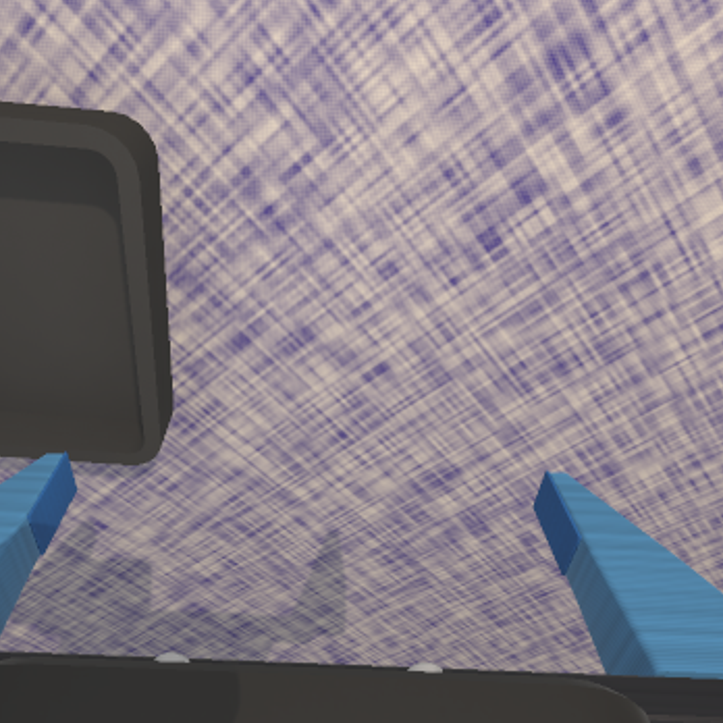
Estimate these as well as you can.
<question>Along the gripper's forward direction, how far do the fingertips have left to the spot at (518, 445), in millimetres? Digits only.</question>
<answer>108</answer>
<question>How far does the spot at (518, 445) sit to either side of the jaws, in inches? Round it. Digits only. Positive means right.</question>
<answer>4</answer>
